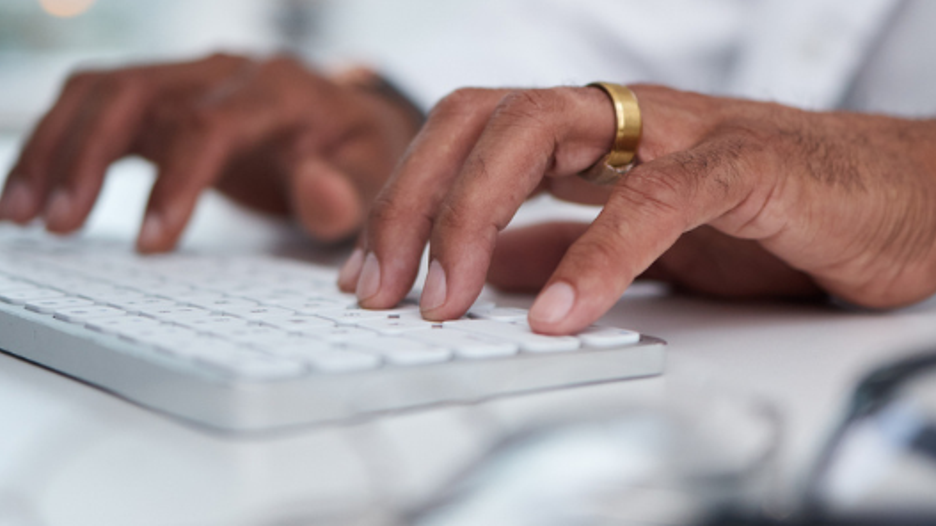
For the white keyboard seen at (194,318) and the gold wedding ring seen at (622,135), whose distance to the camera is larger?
gold wedding ring
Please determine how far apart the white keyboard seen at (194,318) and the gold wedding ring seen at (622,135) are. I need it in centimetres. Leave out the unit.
11.9
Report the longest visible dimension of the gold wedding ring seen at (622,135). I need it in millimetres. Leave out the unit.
24
